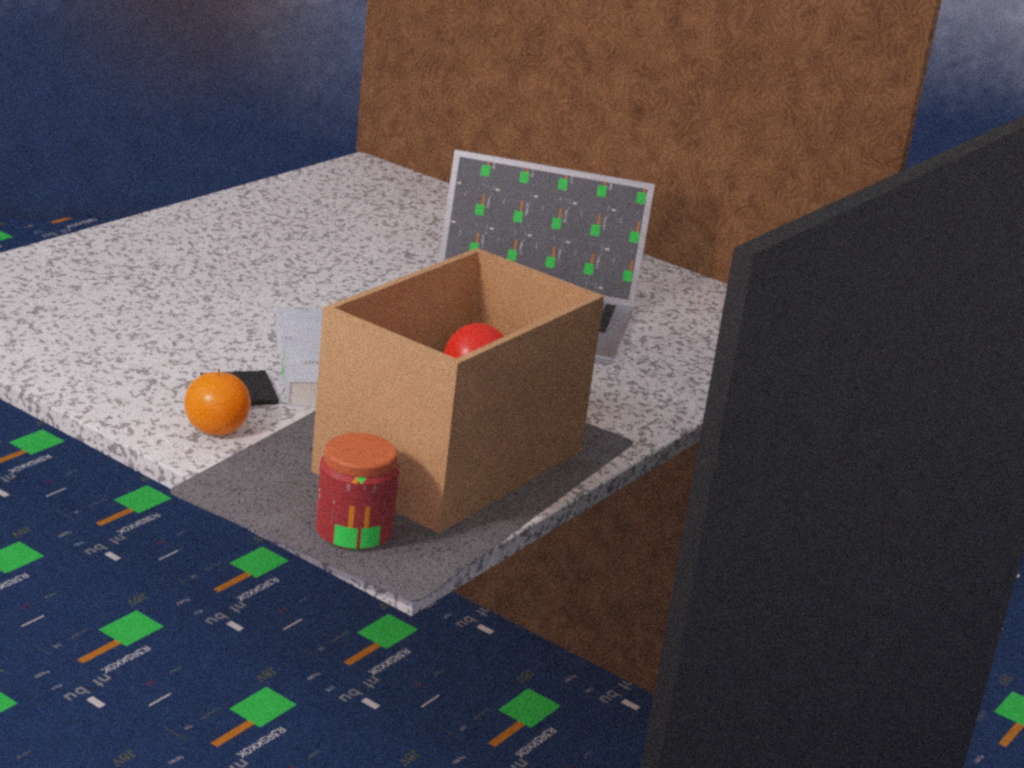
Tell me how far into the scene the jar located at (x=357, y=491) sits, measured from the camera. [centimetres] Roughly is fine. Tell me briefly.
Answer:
193 centimetres from the camera.
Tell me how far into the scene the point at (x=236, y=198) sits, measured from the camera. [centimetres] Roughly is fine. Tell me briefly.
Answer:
295 centimetres from the camera.
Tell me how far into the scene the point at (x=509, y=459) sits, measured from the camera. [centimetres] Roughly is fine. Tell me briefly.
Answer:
210 centimetres from the camera.
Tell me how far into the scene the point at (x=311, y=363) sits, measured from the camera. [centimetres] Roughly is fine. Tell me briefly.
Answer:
232 centimetres from the camera.
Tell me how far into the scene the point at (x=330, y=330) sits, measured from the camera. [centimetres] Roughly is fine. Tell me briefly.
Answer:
203 centimetres from the camera.
